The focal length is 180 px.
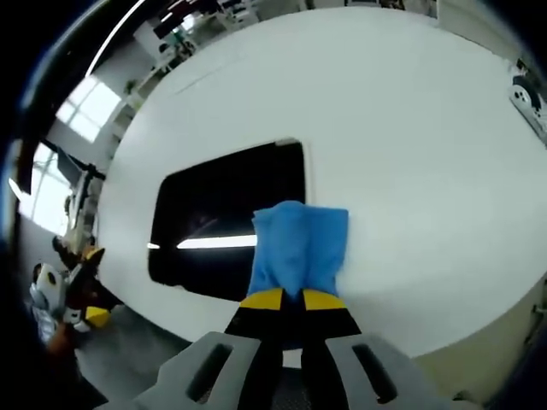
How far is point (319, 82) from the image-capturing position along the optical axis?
209 mm

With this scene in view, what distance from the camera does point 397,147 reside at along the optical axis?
0.477ft

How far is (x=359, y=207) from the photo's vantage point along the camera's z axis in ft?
0.47

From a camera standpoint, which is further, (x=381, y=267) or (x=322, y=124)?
(x=322, y=124)

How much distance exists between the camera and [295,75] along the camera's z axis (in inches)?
9.10

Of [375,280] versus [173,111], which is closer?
[375,280]

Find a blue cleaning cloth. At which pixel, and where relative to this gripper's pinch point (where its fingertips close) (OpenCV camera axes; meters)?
[299, 248], offset (-0.001, -0.031, -0.016)

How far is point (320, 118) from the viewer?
0.18 m

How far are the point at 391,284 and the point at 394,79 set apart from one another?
0.26 metres

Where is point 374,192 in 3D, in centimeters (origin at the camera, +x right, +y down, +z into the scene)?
(7.8, -1.4, 14.1)

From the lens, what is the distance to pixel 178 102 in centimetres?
36.6

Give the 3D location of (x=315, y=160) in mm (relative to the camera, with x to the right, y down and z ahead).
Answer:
(31, -47, 169)

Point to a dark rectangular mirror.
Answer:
(224, 215)

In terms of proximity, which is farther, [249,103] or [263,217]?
[249,103]

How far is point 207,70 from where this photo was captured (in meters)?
0.39

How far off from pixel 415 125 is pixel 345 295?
188 millimetres

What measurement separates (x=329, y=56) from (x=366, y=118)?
18.2cm

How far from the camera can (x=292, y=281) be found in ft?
0.35

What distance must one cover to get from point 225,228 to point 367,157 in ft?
0.51
